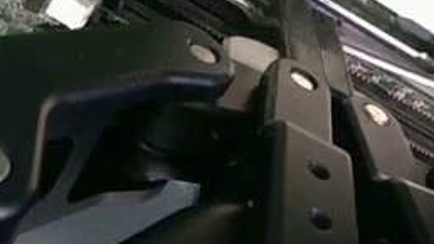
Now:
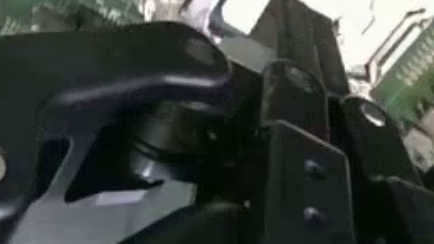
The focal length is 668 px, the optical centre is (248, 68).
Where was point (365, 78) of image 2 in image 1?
out of view
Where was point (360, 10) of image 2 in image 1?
out of view
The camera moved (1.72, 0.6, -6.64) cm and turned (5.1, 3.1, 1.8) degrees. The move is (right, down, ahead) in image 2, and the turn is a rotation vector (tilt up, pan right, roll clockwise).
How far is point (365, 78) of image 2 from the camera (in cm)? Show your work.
Same point in image 1: out of view, so can't triangulate
Estimated depth ≈ 23.2 cm
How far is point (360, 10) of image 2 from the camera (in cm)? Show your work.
Same point in image 1: out of view, so can't triangulate
Estimated depth ≈ 21.8 cm
